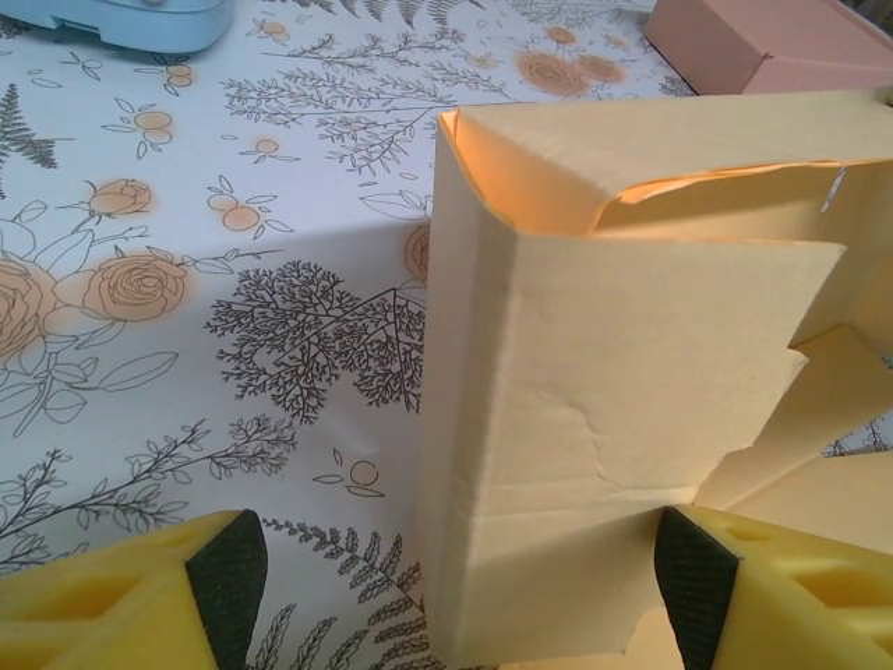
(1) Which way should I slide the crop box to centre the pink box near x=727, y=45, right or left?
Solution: right
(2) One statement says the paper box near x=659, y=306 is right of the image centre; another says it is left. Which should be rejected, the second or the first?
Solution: the second
